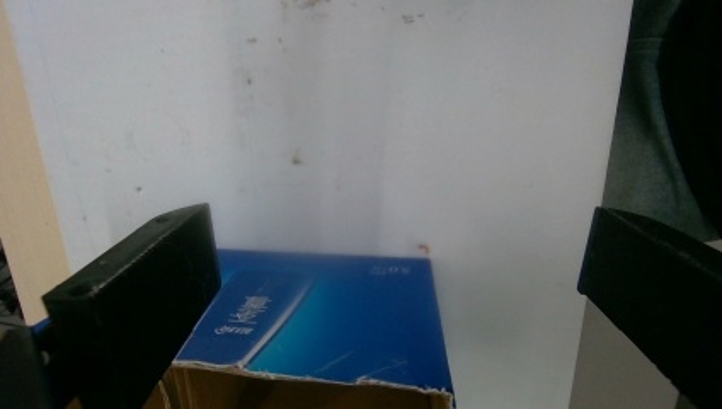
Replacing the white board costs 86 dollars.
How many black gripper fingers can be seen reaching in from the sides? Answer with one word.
Two
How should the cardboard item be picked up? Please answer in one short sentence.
Grip it gently by its sides so the cardboard isn't crushed.
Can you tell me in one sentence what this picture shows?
A blue cardboard box with an open end sits on a scuffed white surface between two black gripper fingers.
Could you estimate how far the box at column 341, row 324 is from the camera? Answer in cm.
22.7 cm
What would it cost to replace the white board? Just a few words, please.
86 dollars
